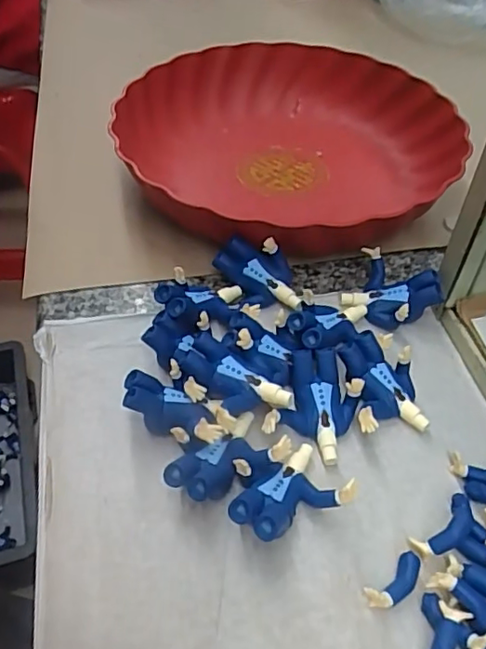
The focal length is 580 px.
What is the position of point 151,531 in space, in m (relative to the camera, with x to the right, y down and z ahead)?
(-0.041, 0.092, 0.258)

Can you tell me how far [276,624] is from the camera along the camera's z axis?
23.5 cm

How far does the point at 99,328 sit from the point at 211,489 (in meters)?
0.125

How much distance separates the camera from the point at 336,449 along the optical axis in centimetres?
28.4

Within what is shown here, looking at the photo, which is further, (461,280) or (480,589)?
(461,280)

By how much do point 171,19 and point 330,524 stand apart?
674mm

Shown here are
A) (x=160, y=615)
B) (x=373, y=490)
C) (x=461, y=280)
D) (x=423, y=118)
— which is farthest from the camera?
(x=423, y=118)

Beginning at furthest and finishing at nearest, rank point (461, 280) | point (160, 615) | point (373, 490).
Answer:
1. point (461, 280)
2. point (373, 490)
3. point (160, 615)

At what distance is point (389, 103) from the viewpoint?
466 mm

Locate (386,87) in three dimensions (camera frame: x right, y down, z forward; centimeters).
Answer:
(11.7, -19.3, 46.6)

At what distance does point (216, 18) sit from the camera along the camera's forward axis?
72.3 cm

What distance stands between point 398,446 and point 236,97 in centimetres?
33.1

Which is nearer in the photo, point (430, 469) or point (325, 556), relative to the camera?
point (325, 556)

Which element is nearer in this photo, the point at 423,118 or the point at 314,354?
the point at 314,354

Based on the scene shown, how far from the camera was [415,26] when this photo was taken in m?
0.613

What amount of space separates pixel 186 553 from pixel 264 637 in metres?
0.046

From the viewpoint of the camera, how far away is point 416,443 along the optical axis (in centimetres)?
29.2

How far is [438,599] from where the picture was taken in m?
0.236

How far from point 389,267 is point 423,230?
44 millimetres

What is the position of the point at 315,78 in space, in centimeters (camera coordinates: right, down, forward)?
(6.2, -21.0, 48.8)

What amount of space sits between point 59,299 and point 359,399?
0.613ft

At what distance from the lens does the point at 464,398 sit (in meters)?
0.313

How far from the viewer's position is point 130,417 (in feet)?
0.973
